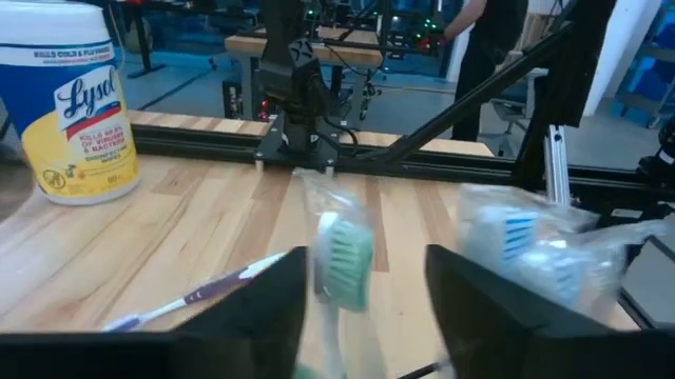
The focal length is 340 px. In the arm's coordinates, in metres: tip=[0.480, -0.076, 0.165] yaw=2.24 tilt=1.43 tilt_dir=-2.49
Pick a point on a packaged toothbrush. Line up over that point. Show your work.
Packaged toothbrush: at (341, 246)
Where the gripper would land: (365, 287)
Error right in the image ~ -0.009 m
Error up in the image ~ 0.010 m
Image right, in the arm's axes = (cos(yaw), sin(yaw)) = (cos(2.24), sin(2.24)) = (-0.620, 0.784)
Image up, in the arm's axes = (-sin(yaw), cos(yaw)) = (-0.784, -0.620)
Move = error right * image right + error up * image up = -0.009 * (-0.620, 0.784) + 0.010 * (-0.784, -0.620) = (-0.002, -0.013) m
New position = tip + move = (0.480, -0.076) + (-0.002, -0.013) = (0.478, -0.089) m
Distance to move = sqrt((-0.002)**2 + (-0.013)**2) = 0.013 m
Lined up before the move (within 0.02 m)? 0.013 < 0.02, so yes
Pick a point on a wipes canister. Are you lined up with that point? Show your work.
Wipes canister: at (59, 80)
Where the gripper would land: (365, 287)
Error right in the image ~ -0.289 m
Error up in the image ~ 0.262 m
Image right, in the arm's axes = (cos(yaw), sin(yaw)) = (cos(2.24), sin(2.24)) = (-0.620, 0.784)
Image up, in the arm's axes = (-sin(yaw), cos(yaw)) = (-0.784, -0.620)
Move = error right * image right + error up * image up = -0.289 * (-0.620, 0.784) + 0.262 * (-0.784, -0.620) = (-0.026, -0.389) m
New position = tip + move = (0.480, -0.076) + (-0.026, -0.389) = (0.454, -0.465) m
Distance to move = sqrt((-0.026)**2 + (-0.389)**2) = 0.390 m
Lined up (within 0.02 m)? 0.390 >= 0.02, so no
